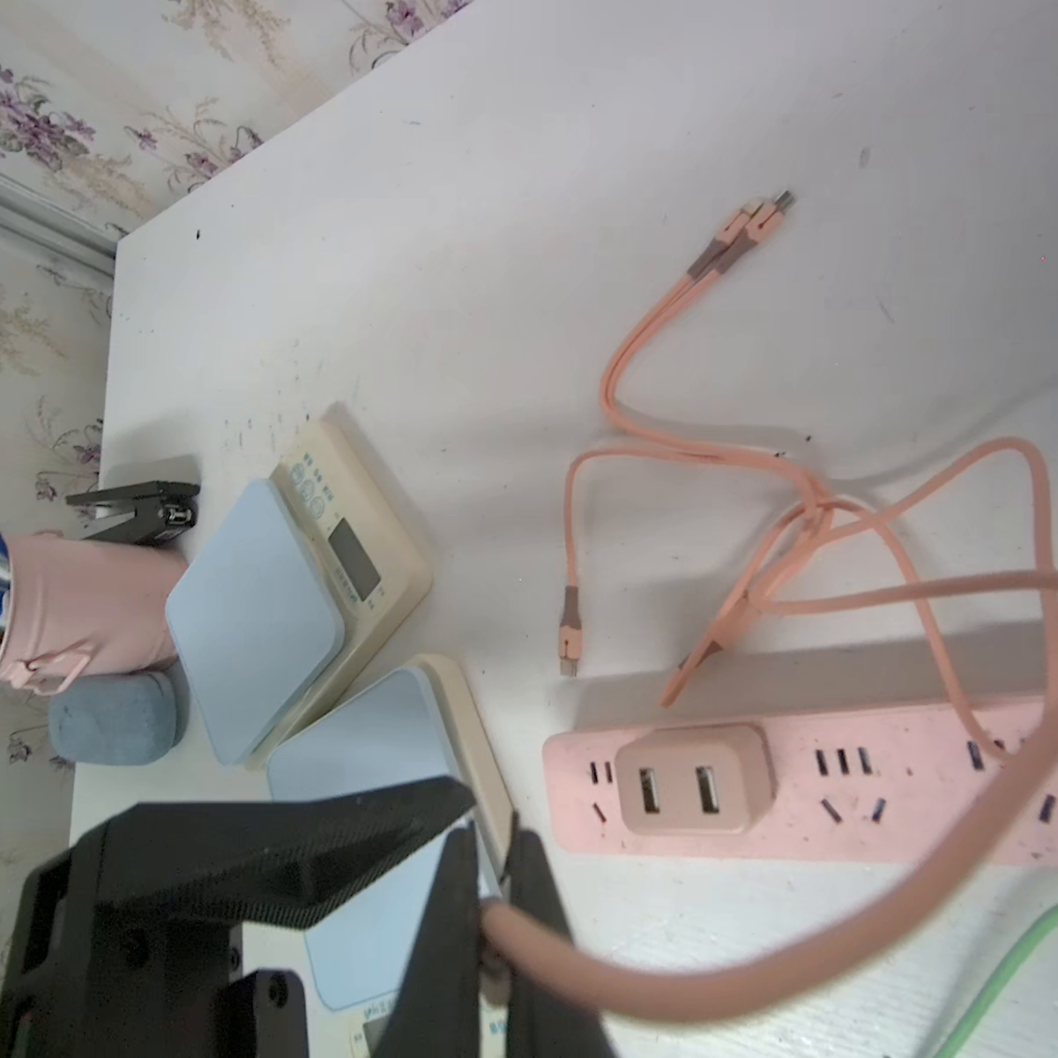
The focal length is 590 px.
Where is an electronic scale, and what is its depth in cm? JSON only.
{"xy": [306, 578], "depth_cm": 33.9}
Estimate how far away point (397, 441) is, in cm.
36.0
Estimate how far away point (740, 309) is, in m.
0.26
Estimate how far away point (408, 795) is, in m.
0.15
